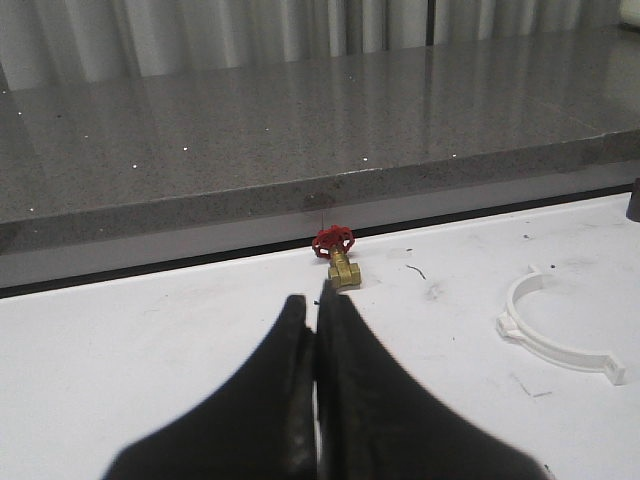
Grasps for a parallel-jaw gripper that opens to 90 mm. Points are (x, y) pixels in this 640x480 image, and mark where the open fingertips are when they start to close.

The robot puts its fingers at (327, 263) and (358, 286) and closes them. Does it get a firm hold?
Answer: No

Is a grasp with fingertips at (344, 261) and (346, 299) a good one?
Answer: No

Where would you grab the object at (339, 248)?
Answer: [[317, 277], [367, 271]]

